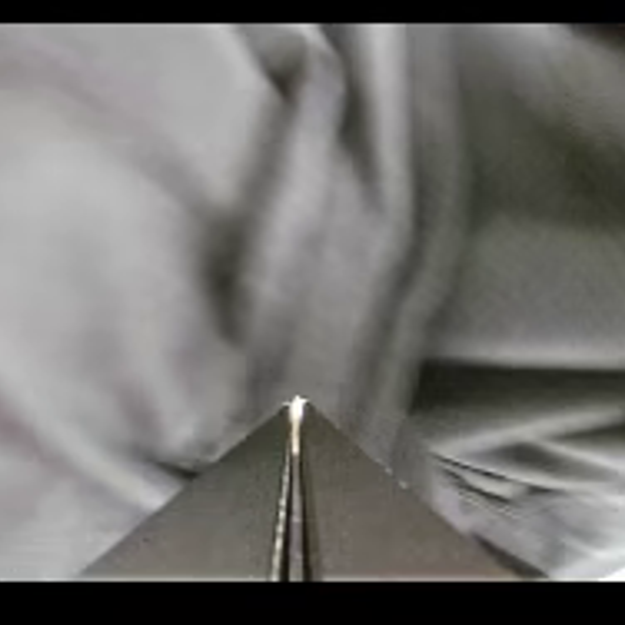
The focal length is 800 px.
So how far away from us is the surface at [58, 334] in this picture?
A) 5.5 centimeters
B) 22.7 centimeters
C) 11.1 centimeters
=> B
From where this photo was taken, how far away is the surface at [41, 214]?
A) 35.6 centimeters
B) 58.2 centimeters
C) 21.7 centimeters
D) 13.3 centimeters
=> C
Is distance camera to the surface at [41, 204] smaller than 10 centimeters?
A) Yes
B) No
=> B
